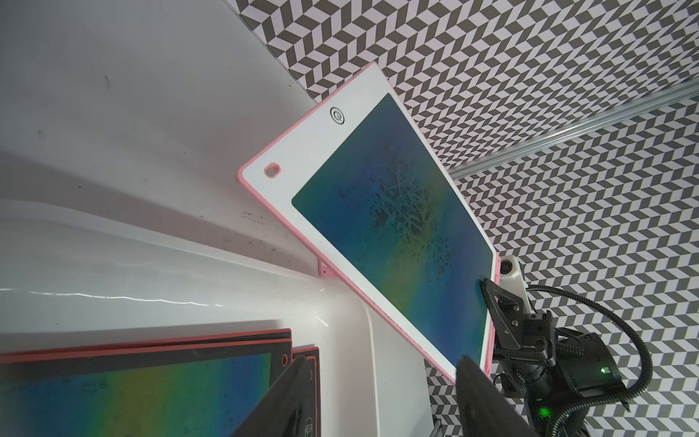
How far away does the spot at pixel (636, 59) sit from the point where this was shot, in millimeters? 534 millimeters
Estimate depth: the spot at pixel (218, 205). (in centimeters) 27.0 centimeters
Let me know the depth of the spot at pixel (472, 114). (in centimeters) 63.9 centimeters
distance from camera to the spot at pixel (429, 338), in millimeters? 201 millimeters
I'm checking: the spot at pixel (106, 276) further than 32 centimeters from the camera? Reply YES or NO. NO
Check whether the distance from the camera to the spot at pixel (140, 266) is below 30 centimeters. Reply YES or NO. YES
